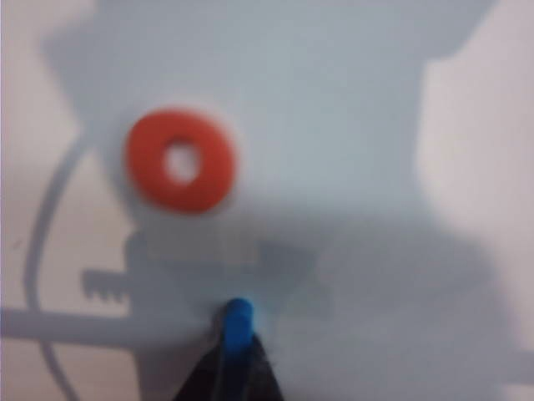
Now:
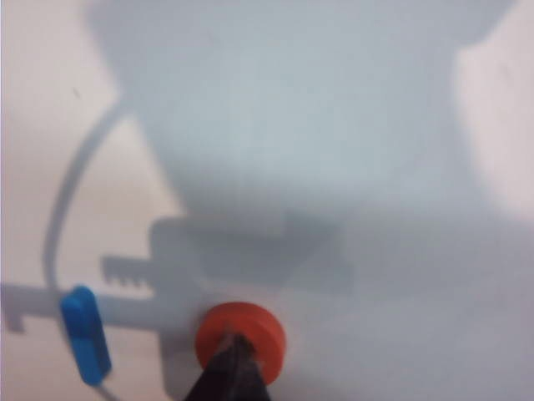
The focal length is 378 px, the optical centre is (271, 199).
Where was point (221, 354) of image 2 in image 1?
on the gripper
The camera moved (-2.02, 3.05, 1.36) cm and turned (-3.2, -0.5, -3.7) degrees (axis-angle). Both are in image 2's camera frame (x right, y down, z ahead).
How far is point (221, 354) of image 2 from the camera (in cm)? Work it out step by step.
Same point in image 1: it moves with the camera, so can't triangulate
Estimated depth: about 8.8 cm
